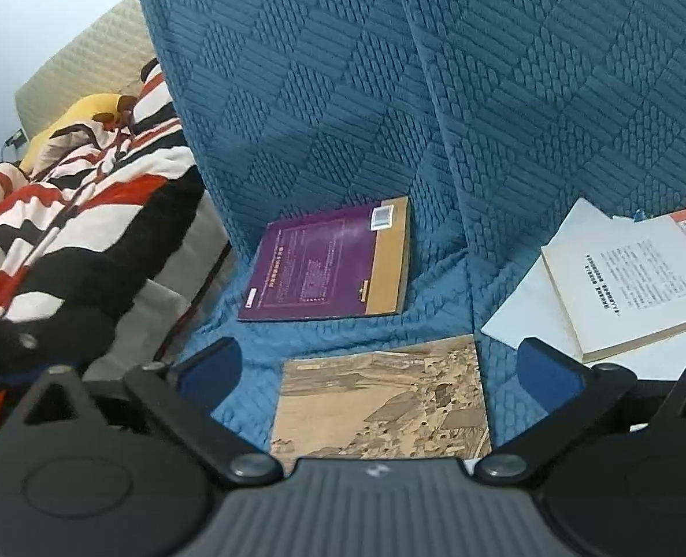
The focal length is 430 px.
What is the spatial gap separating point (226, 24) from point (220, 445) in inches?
19.60

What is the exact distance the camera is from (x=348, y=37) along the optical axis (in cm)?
39.0

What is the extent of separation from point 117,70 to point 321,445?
1.752 metres

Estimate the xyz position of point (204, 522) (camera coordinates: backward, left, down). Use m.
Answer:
(-0.048, 0.018, 0.032)

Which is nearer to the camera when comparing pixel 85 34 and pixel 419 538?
pixel 419 538

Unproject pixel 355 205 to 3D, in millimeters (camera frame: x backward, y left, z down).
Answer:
(-538, -16, -91)

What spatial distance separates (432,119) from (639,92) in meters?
0.209

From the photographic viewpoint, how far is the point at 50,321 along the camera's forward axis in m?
0.413

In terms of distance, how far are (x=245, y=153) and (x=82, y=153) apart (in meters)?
0.959

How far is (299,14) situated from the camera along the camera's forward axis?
1.292ft

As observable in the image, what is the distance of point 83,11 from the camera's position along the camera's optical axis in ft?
4.636

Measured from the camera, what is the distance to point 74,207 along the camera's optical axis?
687 mm

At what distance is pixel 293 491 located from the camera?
5.4 cm

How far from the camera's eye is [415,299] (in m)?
0.457

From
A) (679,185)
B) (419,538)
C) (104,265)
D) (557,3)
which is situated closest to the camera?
(419,538)

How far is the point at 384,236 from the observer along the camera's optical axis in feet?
1.611

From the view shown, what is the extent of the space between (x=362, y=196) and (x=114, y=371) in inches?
14.82

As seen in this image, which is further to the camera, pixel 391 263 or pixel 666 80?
pixel 391 263

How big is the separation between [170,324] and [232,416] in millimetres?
185

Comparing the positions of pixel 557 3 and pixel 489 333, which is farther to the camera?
pixel 489 333

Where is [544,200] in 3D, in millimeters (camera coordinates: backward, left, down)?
(-404, -205, -78)

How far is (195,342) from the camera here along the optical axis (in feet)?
1.774

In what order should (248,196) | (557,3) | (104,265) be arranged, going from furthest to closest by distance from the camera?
(248,196) > (104,265) > (557,3)
